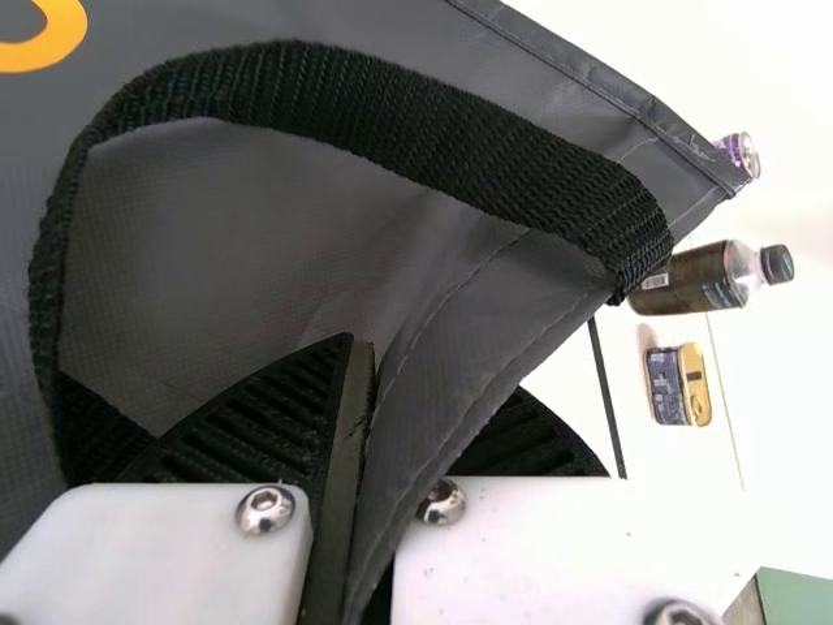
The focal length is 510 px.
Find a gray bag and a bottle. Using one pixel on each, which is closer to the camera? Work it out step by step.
Gray bag: at (255, 233), depth ≈ 18.7 cm
Bottle: at (716, 276), depth ≈ 54.3 cm
Comparison: 18.7 < 54.3
Closer: gray bag
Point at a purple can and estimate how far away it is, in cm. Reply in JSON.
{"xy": [738, 146], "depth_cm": 52.1}
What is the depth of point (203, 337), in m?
0.169
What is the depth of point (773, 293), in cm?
67.4
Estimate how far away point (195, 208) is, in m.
0.179
